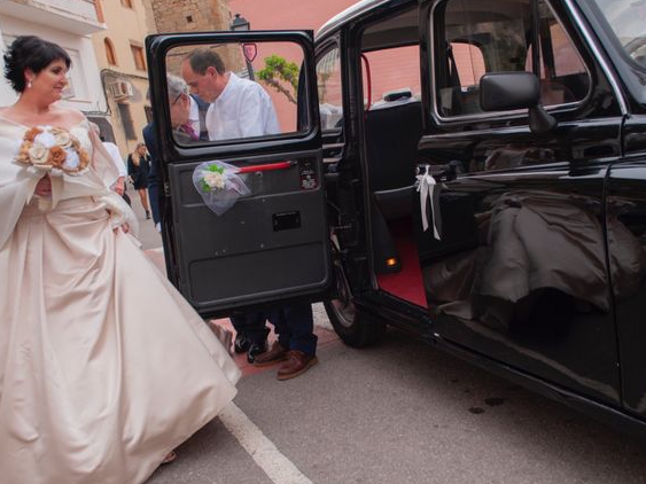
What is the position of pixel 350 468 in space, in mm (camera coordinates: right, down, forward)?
(126, 1038, 2834)

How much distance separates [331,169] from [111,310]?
167 centimetres

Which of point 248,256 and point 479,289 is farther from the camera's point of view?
point 248,256

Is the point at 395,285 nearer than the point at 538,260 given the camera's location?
No

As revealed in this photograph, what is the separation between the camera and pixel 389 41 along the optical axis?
13.4 ft

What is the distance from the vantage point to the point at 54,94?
3165mm

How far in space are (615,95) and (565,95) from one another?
0.81 feet

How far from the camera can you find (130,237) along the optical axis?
3.37m

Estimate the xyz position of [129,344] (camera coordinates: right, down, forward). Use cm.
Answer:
(-93, 49, 298)

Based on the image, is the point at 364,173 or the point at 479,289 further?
the point at 364,173

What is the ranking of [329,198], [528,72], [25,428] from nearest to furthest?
[528,72] → [25,428] → [329,198]

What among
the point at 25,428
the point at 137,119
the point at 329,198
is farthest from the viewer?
the point at 137,119

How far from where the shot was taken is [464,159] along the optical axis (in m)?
2.77

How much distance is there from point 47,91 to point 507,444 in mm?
2849

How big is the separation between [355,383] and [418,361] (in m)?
0.48

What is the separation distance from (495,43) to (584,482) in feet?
6.27

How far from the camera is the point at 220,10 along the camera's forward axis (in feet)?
104

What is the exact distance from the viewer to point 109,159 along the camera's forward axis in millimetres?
3401

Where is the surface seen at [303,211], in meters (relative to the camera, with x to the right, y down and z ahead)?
(-0.12, -0.18, 3.67)

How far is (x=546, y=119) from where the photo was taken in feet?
7.54

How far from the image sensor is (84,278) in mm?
3033

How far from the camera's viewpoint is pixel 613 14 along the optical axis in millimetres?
2235

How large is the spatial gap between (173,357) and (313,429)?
844mm
